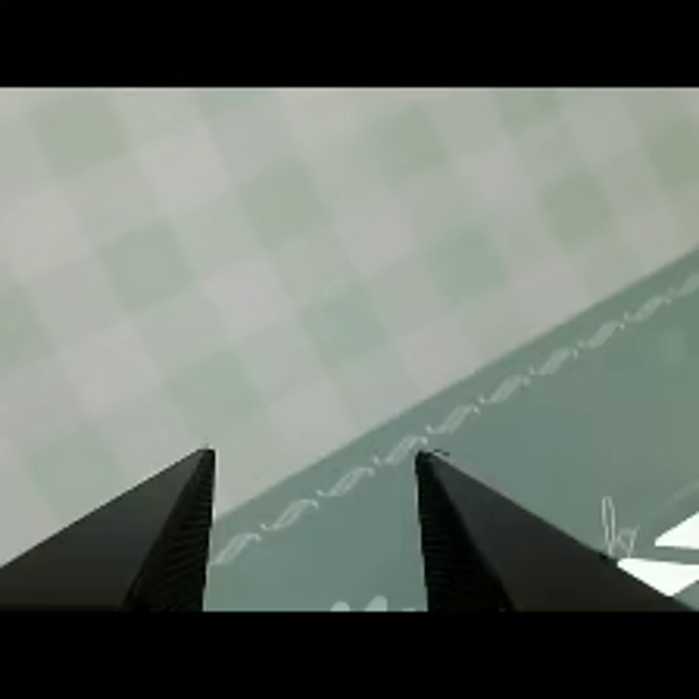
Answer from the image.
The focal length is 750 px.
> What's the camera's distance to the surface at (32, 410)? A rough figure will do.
That's 360 mm.
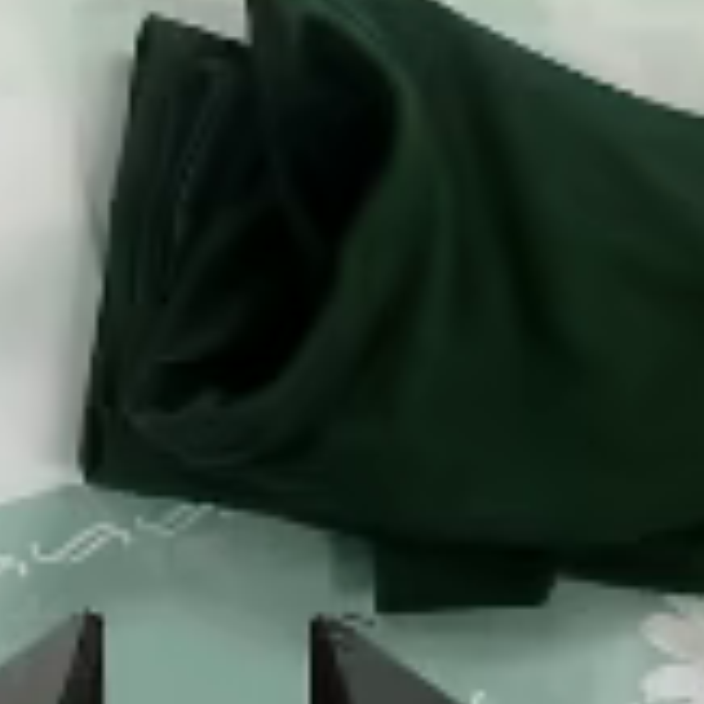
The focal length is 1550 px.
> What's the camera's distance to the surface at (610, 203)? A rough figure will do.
That's 518 mm.
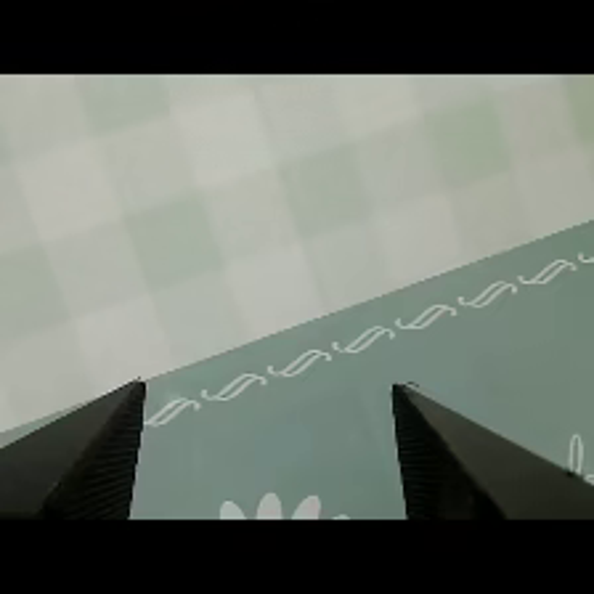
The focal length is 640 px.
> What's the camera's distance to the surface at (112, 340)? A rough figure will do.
That's 299 mm.
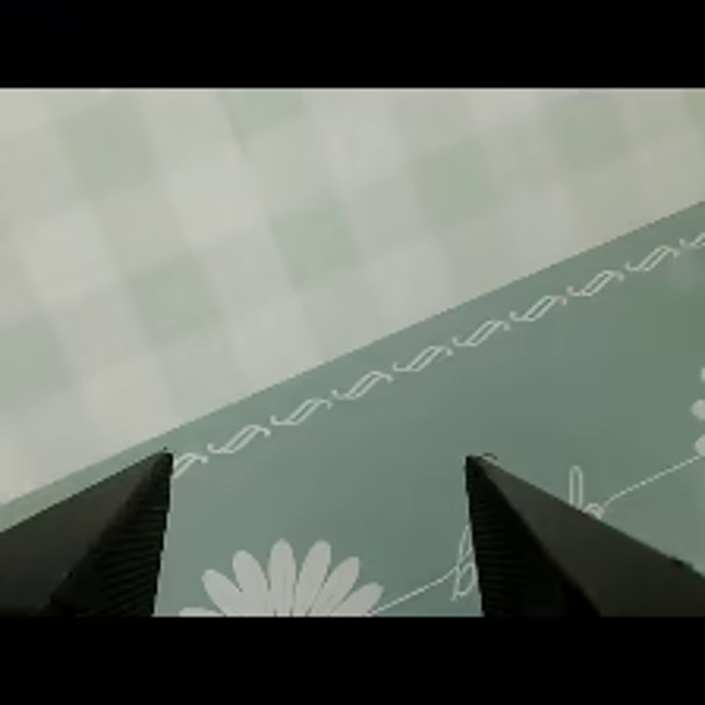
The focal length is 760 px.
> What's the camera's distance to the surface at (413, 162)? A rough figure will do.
That's 382 mm.
